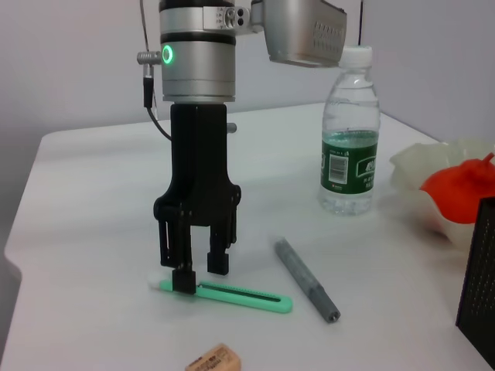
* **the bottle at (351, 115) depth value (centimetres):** 48.6
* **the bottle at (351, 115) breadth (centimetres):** 5.7
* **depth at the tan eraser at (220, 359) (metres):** 0.326
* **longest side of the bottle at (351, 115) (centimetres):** 18.1
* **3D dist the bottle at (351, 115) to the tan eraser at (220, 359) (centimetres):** 28.0
